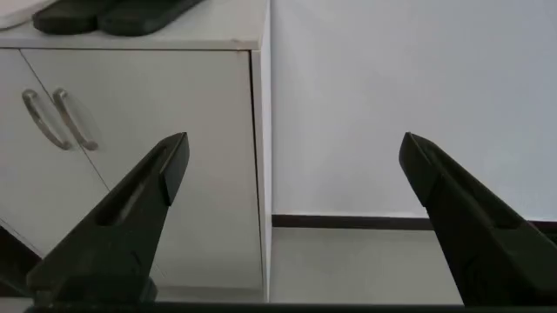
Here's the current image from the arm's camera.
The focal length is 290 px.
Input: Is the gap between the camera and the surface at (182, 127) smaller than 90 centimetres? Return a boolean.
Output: True
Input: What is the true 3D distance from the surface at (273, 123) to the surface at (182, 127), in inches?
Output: ~14.0 inches
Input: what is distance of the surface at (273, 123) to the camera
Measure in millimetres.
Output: ~718 millimetres
